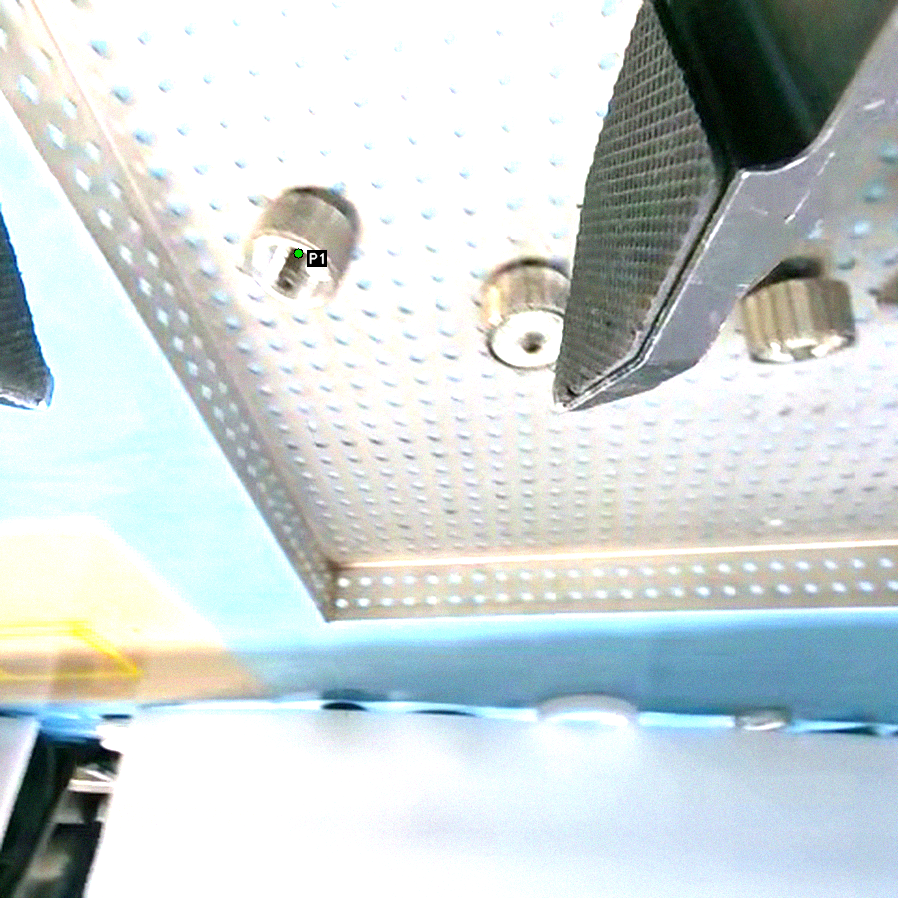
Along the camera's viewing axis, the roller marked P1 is 25 centimetres out.
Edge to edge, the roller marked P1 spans 3 centimetres.
